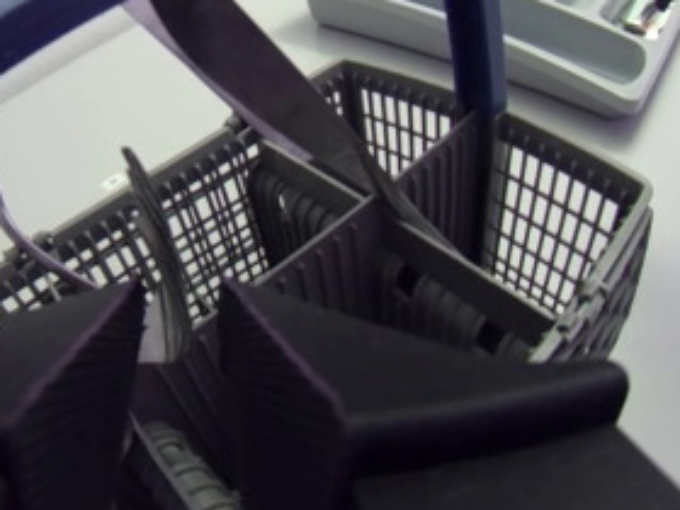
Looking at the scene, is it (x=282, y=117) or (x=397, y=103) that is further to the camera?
(x=397, y=103)

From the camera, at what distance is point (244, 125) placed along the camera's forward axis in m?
0.214

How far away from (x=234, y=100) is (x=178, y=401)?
0.093 metres

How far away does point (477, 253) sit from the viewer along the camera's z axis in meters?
0.236

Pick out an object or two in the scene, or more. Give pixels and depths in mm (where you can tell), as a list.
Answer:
- organizer (557, 35): 418 mm
- thin metal handle (149, 224)
- knife (251, 78): 131 mm

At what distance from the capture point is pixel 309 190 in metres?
0.200

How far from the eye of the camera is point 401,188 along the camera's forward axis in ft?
0.594

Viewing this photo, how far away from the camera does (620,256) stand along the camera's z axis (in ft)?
0.484

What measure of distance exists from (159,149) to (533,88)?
0.302m

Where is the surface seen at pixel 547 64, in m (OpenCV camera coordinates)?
(0.156, -0.125, 0.361)

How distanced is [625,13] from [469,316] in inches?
16.78

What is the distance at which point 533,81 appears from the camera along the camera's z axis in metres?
0.391

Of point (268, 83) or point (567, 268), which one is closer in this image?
point (268, 83)

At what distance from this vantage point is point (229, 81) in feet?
0.426

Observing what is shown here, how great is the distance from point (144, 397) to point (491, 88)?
0.151 metres

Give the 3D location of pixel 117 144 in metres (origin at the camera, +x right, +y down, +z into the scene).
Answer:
(-0.185, -0.091, 0.426)

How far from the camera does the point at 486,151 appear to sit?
0.662 feet

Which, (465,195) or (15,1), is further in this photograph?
(465,195)
